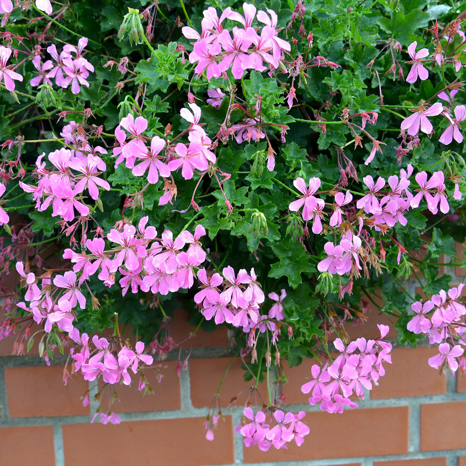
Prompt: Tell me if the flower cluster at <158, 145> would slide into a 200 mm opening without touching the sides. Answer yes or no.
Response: Yes

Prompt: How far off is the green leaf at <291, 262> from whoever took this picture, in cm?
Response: Approximately 82.0 cm

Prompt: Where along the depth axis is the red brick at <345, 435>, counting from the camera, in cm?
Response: Approximately 109.4 cm

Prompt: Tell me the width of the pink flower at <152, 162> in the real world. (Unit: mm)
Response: Approximately 50 mm

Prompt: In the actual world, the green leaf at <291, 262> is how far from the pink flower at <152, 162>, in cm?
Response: Approximately 22.3 cm

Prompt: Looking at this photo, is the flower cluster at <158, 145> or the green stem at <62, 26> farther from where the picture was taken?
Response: The green stem

